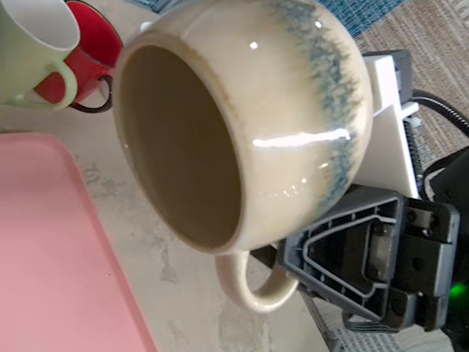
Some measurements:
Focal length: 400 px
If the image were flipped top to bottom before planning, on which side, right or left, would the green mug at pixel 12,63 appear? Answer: left
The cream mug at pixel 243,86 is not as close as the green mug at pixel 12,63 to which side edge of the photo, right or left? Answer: left
